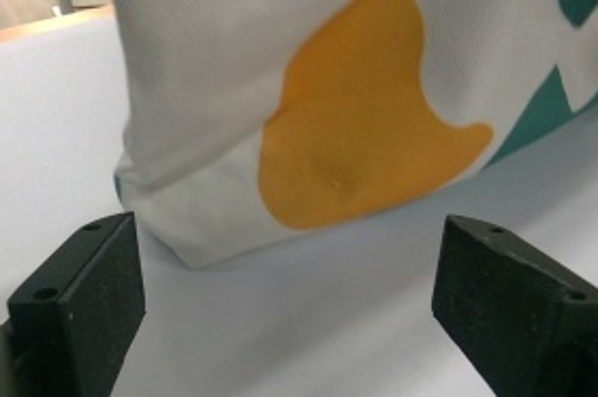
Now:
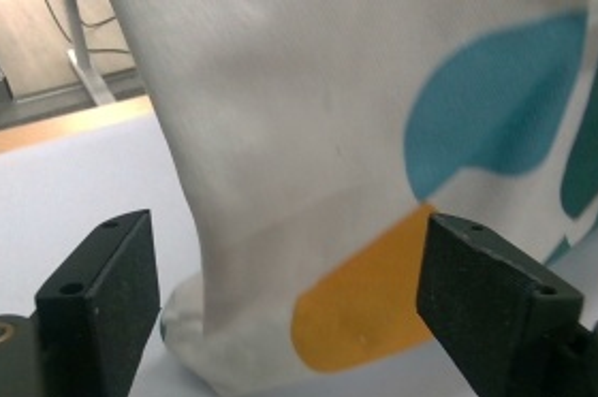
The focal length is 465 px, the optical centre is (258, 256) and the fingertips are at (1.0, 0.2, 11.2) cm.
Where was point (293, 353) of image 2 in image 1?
[263, 207]
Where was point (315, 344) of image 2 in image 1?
[285, 195]
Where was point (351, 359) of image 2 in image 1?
[327, 211]
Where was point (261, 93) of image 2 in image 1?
out of view
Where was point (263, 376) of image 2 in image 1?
[232, 237]
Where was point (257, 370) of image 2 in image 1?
[224, 229]
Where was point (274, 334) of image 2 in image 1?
[239, 183]
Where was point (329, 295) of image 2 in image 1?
[298, 131]
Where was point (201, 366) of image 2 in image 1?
[162, 226]
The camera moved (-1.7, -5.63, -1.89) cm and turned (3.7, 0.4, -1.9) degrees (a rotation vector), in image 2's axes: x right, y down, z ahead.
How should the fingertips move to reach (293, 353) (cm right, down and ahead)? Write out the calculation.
In image 1: (263, 207)
Lens distortion: small
Without the rotation = (263, 207) rotated by (-3.7, -0.4, 1.9) degrees = (261, 237)
Shift in y = 237 − 353 = -116 px
Pixels from centre = 237 − 256 = -19 px
Depth = (focal length × move down − pixels from centre × move ahead) / shift = (465 × (-5.63) − (-19) × (-1.89)) / (-116) = (-2617.95 − 35.91) / (-116) = -2653.86 / (-116) = 22.9 cm
Right of the camera = (x − centre x) × depth / focal length = (293 − 258) × 22.9 / 465 = 1.7 cm
Down from the camera = (y − centre y) × depth / focal length = (353 − 256) × 22.9 / 465 = 4.8 cm
Offset = (right, down, depth) − fingertips = (1.7, 4.8, 22.9) − (1.0, 0.2, 11.2) = (0.7, 4.6, 11.7) cm
If I closed now, would that point be between the fingertips? no
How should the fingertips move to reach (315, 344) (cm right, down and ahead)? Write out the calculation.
In image 1: (285, 195)
Lens distortion: small
Without the rotation = (285, 195) rotated by (-3.7, -0.4, 1.9) degrees = (283, 226)
Shift in y = 226 − 344 = -118 px
Pixels from centre = 226 − 256 = -30 px
Depth = (focal length × move down − pixels from centre × move ahead) / shift = (465 × (-5.63) − (-30) × (-1.89)) / (-118) = (-2617.95 − 56.7) / (-118) = -2674.65 / (-118) = 22.7 cm
Right of the camera = (x − centre x) × depth / focal length = (315 − 258) × 22.7 / 465 = 2.8 cm
Down from the camera = (y − centre y) × depth / focal length = (344 − 256) × 22.7 / 465 = 4.3 cm
Offset = (right, down, depth) − fingertips = (2.8, 4.3, 22.7) − (1.0, 0.2, 11.2) = (1.8, 4.1, 11.5) cm
If I closed now, would that point be between the fingertips? no
